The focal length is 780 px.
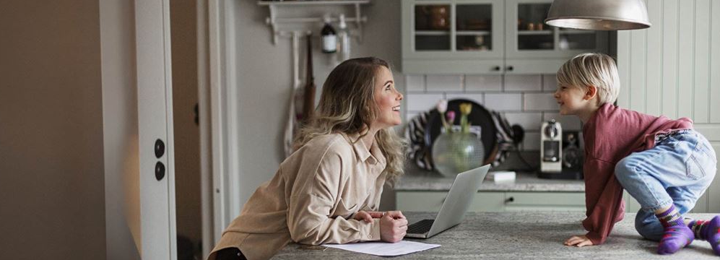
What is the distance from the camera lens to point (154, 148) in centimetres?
281

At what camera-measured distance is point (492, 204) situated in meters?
3.64

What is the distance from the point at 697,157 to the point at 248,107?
277 cm

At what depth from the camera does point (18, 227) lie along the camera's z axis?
8.89 ft

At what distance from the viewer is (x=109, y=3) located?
2593 millimetres

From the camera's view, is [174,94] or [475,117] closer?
[475,117]

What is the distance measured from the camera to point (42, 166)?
267cm

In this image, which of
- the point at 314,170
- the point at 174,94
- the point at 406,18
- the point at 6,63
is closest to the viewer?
the point at 314,170

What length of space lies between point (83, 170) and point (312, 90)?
5.61 ft

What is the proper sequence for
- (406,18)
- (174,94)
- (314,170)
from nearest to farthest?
1. (314,170)
2. (406,18)
3. (174,94)

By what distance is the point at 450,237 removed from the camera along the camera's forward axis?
2.05m

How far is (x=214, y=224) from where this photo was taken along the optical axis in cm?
413

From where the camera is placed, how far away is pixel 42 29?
2.62 meters

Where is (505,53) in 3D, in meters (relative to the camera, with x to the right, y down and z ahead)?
(0.71, -0.37, 3.81)

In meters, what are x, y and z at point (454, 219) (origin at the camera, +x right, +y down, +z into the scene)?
(0.26, 0.25, 2.17)

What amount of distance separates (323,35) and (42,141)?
178 centimetres

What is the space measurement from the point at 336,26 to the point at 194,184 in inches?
59.9

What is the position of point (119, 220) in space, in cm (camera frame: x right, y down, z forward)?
(-82, 31, 267)

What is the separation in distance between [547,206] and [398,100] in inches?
66.5

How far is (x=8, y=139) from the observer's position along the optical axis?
2692 millimetres

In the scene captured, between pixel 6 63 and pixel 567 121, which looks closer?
pixel 6 63

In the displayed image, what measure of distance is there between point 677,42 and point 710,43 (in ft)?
0.46

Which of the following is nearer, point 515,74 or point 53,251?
point 53,251
